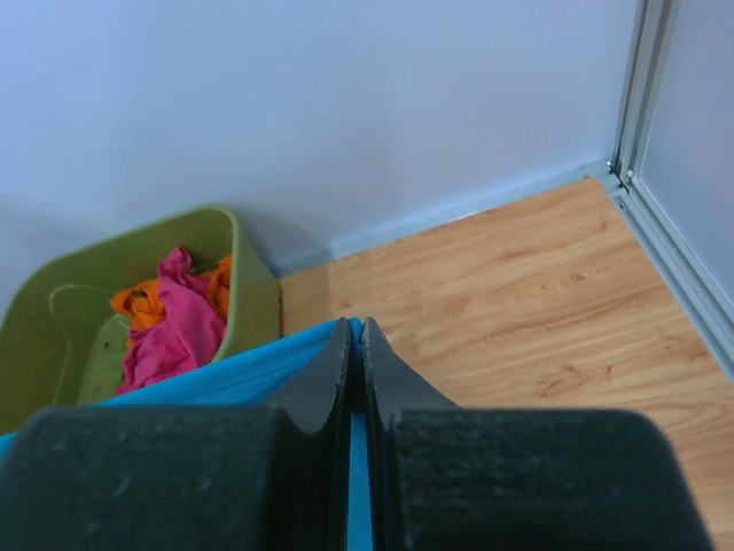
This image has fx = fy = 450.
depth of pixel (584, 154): 64.4 cm.
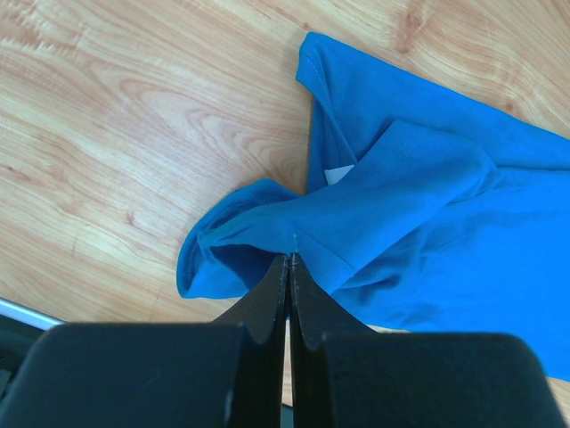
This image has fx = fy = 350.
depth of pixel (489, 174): 23.4 cm.
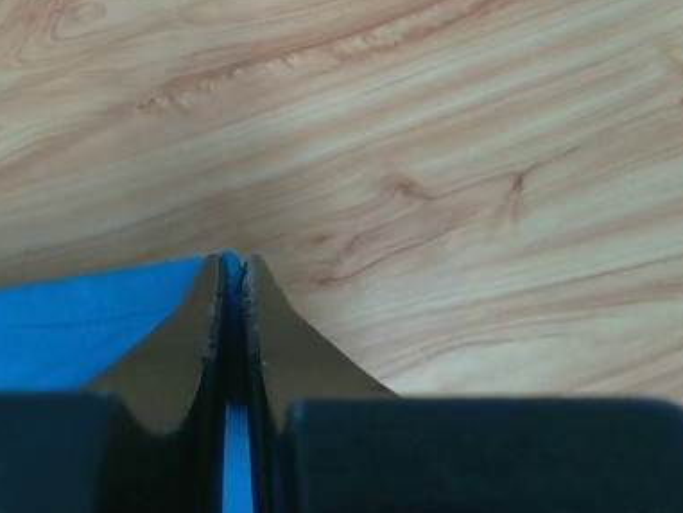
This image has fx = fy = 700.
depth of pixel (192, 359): 9.2 cm.
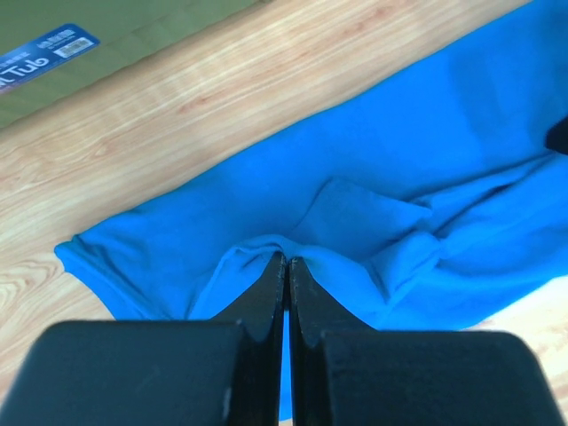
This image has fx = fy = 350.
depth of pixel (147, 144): 26.1 cm.
